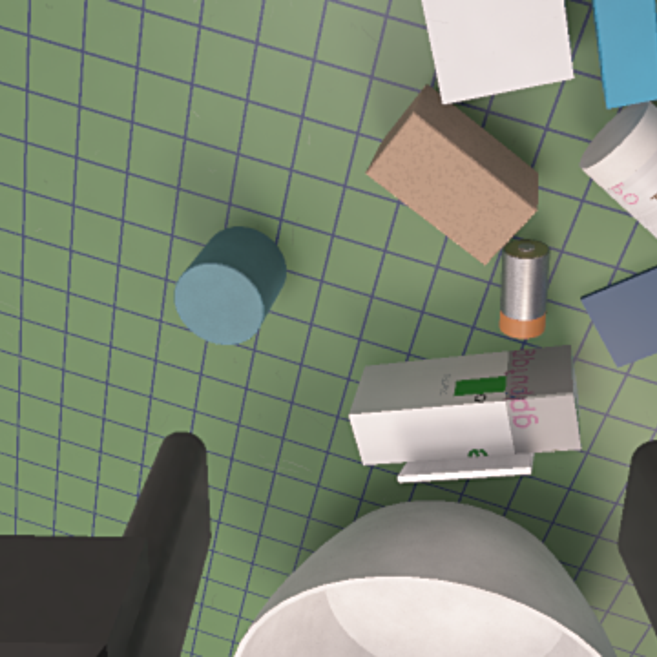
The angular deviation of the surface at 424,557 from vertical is 13°.
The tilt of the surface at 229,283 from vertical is 90°.
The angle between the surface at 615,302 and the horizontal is 0°.
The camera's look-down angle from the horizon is 57°.
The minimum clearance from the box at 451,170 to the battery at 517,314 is 1.1 centimeters.
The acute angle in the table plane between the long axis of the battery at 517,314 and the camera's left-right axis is 86°.
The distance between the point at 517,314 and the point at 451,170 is 10.3 centimeters.
